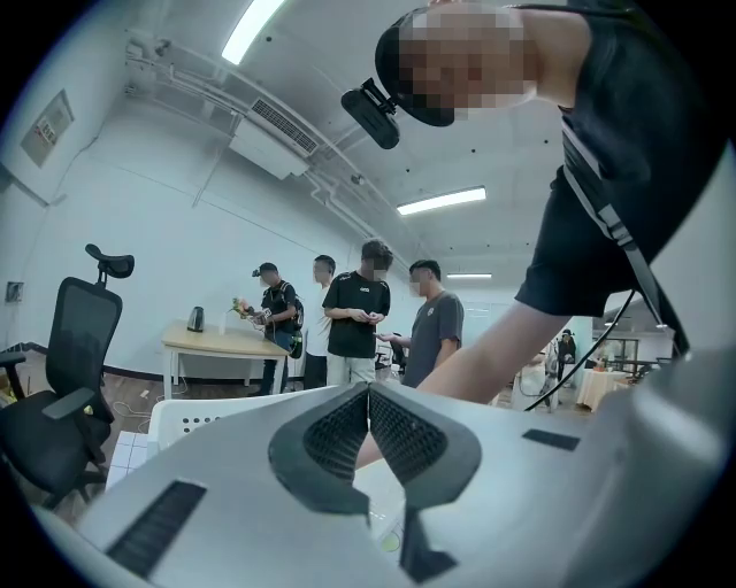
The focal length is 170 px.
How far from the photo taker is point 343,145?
2025 millimetres

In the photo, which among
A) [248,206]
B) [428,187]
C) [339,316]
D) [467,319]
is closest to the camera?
[339,316]

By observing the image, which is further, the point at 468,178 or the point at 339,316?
the point at 468,178

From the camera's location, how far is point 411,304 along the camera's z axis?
550.2 centimetres

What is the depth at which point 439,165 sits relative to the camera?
223.0cm

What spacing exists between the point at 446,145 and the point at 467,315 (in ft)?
15.420

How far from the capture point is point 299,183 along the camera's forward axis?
2.445 meters

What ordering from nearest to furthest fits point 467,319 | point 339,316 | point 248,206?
point 339,316 → point 248,206 → point 467,319

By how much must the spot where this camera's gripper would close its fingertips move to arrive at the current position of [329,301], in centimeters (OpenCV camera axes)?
(-31.6, -0.9, 132.9)

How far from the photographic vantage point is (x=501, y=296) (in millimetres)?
4542

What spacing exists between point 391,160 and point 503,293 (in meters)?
4.890

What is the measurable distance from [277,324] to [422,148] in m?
3.079

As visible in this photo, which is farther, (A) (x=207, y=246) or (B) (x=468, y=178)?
(B) (x=468, y=178)

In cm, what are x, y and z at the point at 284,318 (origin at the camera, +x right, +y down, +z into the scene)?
(-89.9, 24.9, 180.5)

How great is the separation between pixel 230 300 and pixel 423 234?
4.351 m

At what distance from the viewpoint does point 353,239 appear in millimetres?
3503

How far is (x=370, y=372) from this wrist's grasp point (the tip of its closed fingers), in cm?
140.2

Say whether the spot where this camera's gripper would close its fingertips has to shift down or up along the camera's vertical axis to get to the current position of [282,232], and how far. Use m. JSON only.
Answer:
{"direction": "up", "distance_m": 0.996}

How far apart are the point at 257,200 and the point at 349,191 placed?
4.770 ft

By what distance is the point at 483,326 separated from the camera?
15.356 ft

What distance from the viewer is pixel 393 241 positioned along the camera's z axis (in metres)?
4.232

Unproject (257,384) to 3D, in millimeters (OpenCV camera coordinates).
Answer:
(-1556, 1261, 2084)

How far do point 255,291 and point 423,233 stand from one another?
396.3 cm

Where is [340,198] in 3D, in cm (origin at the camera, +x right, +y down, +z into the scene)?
(-44.1, -173.2, 279.6)

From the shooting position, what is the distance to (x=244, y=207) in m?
1.862

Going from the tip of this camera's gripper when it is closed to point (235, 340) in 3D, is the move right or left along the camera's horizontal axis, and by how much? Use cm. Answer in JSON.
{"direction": "left", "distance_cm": 120.4}

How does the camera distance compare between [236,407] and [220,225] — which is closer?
[236,407]
